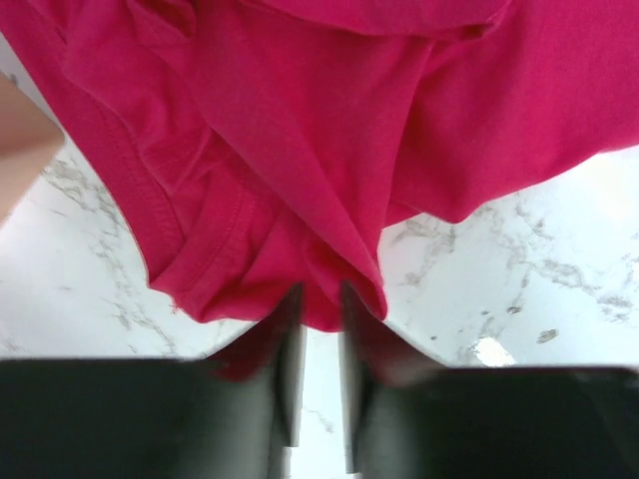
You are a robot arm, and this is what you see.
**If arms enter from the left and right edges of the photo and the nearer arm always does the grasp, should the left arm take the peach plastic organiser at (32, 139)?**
yes

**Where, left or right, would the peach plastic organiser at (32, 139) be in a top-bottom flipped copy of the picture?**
left

